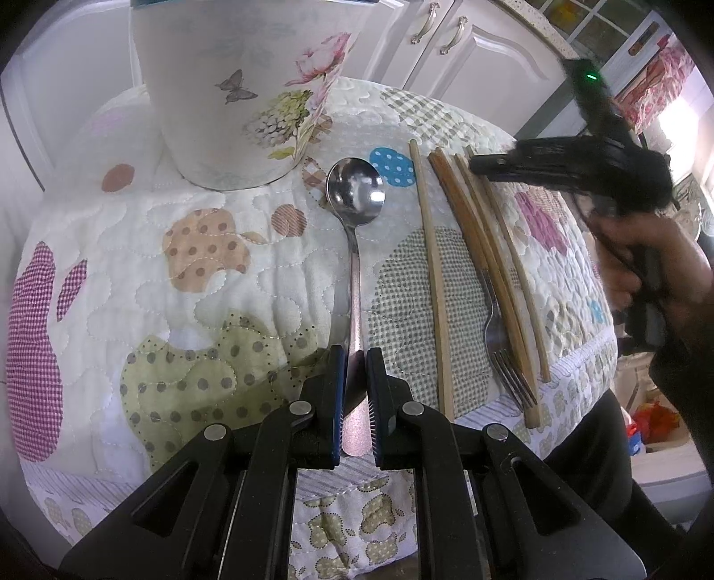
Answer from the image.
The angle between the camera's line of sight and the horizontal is 60°.
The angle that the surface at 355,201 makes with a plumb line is 68°.
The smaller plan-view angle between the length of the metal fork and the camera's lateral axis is 69°.
